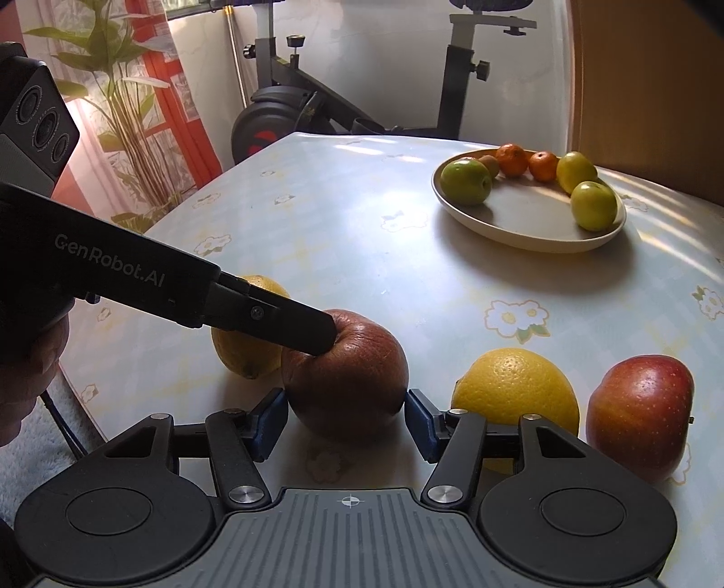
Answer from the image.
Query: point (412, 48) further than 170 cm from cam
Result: nope
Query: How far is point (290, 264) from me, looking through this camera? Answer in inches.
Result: Somewhere near 11.5 in.
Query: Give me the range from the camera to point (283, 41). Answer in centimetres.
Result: Maybe 78.9 cm.
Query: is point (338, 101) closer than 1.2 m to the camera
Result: yep
